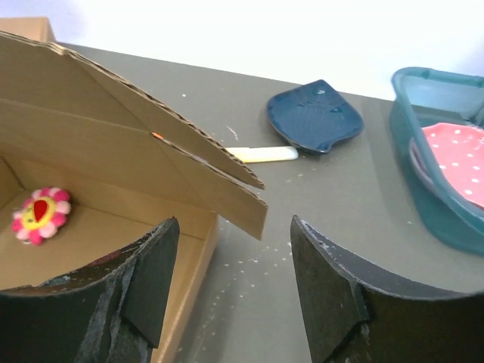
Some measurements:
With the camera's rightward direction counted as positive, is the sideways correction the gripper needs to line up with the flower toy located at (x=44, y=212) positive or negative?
negative
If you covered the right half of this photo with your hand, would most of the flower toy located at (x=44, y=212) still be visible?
yes
